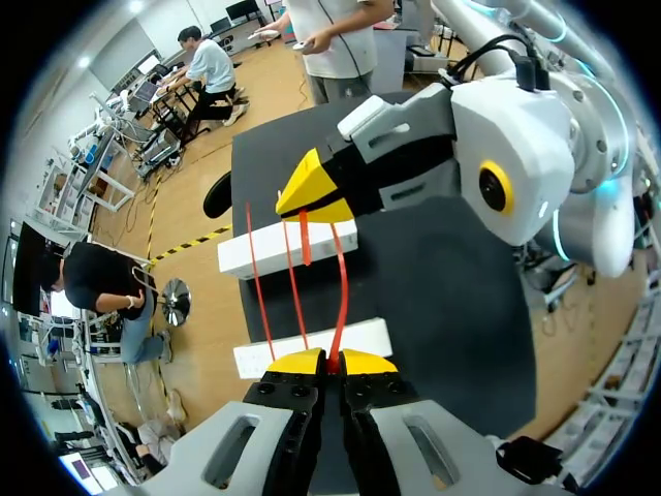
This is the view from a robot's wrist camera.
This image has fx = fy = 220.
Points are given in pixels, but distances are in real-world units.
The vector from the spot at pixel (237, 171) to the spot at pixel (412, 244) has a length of 55.0 centimeters.
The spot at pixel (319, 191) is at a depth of 12.8 centimeters.
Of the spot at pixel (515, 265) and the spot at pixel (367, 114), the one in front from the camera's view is the spot at pixel (367, 114).
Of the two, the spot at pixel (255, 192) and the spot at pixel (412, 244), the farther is the spot at pixel (255, 192).
